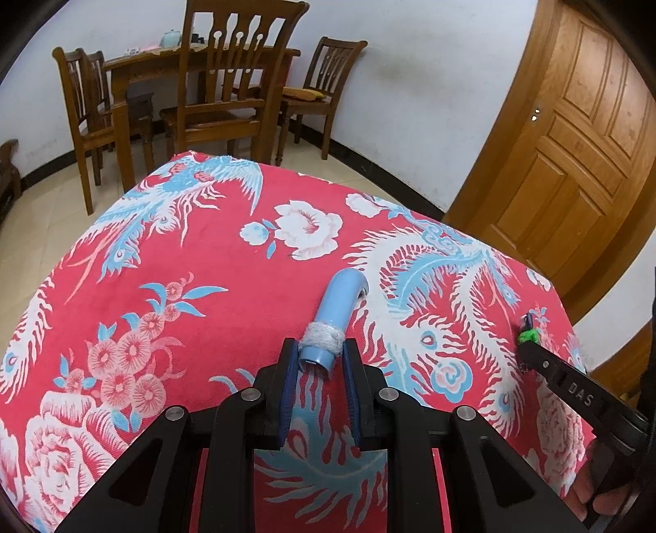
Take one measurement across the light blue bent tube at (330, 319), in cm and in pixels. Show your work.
Physical size: about 1.7 cm
Edges: (316, 313), (346, 327)
Apparent size = sqrt((346 - 316)^2 + (327 - 313)^2) = 33 px
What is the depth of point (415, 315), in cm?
16.9
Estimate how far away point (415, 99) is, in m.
1.084
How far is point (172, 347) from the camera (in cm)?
11.5
